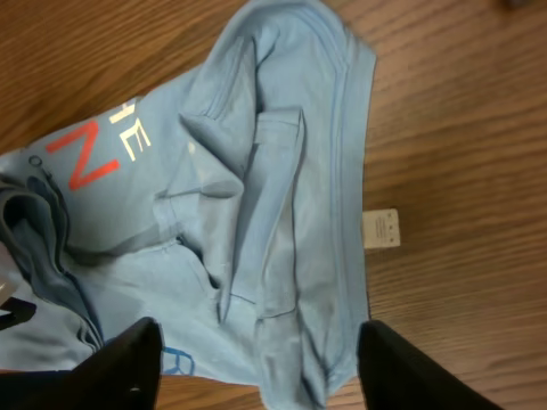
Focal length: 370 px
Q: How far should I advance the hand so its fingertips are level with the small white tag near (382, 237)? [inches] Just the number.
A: 6
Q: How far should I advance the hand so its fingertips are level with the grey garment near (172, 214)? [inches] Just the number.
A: 7
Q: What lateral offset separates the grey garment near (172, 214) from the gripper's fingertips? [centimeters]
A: 7 to the left
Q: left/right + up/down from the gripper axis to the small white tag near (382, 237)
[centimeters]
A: 8 to the right / 6 down
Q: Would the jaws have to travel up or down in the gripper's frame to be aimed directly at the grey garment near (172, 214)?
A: down
